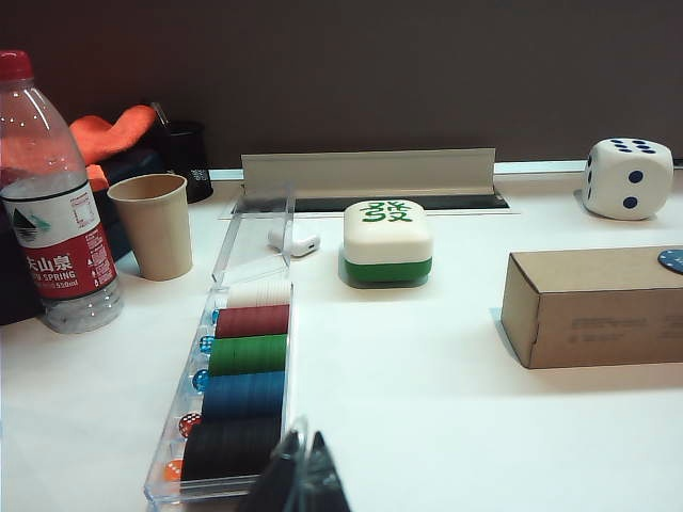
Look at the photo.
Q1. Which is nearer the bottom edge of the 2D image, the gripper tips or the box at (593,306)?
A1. The gripper tips are nearer the bottom of the 2D image than the box at (593,306).

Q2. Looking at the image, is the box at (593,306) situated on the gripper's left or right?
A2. Right.

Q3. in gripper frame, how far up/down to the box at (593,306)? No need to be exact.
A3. It's 0.12m down.

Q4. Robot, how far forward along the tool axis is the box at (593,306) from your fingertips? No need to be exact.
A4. Around 0.22m to go.

